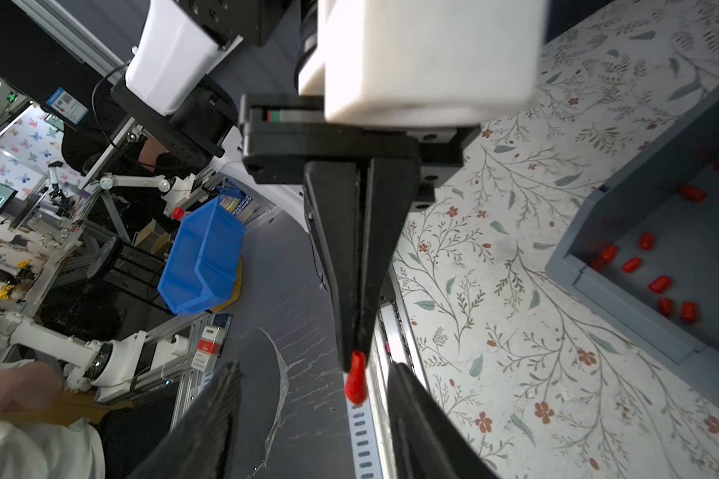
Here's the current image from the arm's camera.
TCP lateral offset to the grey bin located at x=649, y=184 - 35.2 centimeters right
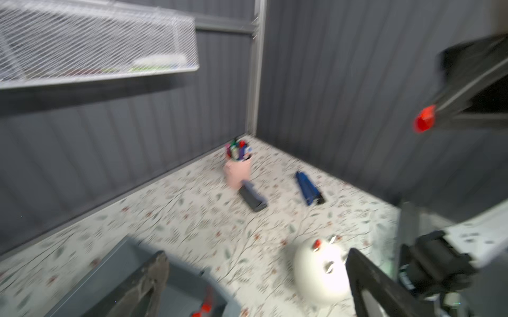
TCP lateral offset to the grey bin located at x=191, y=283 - 11.8 centimeters left
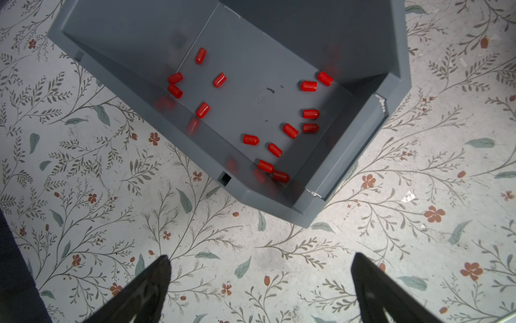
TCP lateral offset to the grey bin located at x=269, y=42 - 1.4 centimeters right
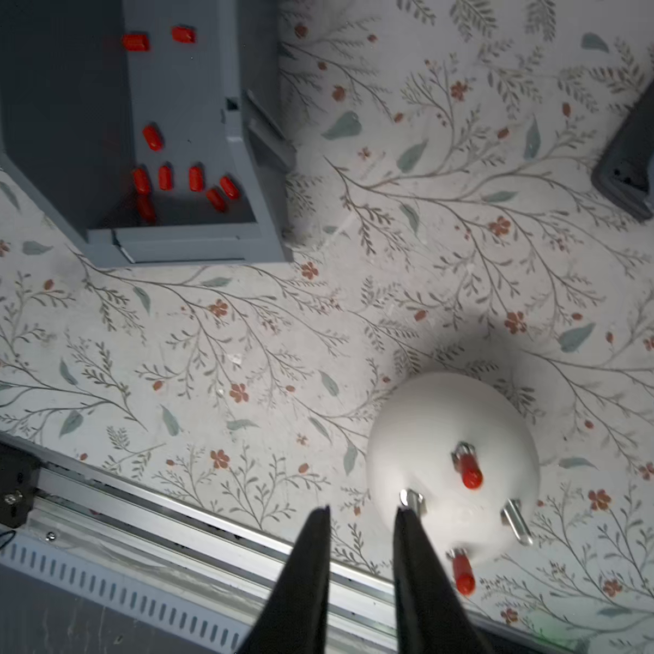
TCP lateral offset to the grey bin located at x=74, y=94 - 20.9 centimeters left
